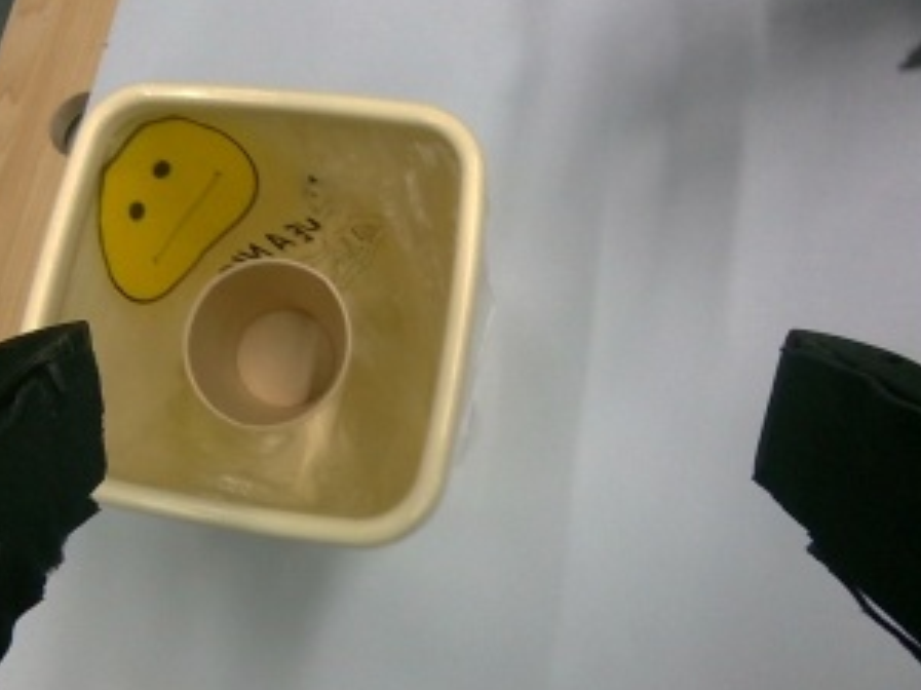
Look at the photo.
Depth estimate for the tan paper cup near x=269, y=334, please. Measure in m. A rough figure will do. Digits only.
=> 0.36
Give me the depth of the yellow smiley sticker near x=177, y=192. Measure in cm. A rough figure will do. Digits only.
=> 30
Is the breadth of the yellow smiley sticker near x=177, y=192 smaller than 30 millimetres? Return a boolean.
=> false
